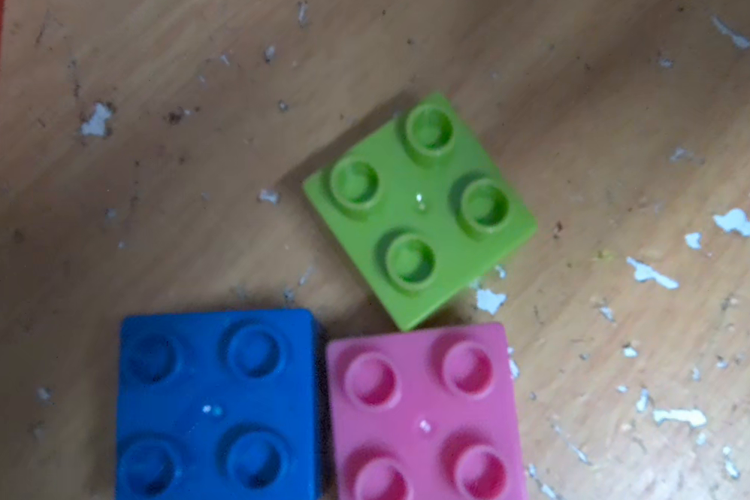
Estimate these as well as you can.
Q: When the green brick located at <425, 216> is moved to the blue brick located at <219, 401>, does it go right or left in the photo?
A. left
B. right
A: A.
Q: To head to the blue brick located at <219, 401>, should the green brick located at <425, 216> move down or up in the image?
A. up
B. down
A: B.
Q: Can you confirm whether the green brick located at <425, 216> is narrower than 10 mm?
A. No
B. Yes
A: A.
